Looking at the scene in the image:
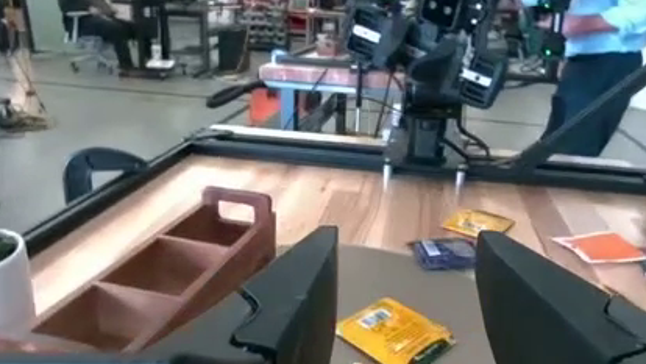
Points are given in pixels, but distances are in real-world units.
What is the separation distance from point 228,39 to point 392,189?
4359 millimetres

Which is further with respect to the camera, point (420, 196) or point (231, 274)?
point (420, 196)

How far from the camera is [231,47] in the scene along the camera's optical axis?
4.77m

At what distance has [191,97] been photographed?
15.443ft

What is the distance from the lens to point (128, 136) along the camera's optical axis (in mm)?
3750

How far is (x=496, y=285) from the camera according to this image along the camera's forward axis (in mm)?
92

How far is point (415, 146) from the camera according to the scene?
76.3cm

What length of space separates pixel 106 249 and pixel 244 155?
325mm

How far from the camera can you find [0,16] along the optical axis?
426.9cm

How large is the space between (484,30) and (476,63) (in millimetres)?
46

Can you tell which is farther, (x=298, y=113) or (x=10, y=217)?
(x=10, y=217)

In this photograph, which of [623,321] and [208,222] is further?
[208,222]

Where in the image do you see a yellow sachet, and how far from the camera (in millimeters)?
(400,327), 410 millimeters

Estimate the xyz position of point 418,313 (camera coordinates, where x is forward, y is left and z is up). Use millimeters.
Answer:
(437, -84, -114)

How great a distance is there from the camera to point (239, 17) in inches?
186.00

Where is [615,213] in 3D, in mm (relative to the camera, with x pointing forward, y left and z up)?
(654, -400, -43)

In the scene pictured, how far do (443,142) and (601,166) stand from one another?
275 mm

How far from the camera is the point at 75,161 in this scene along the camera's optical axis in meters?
0.68
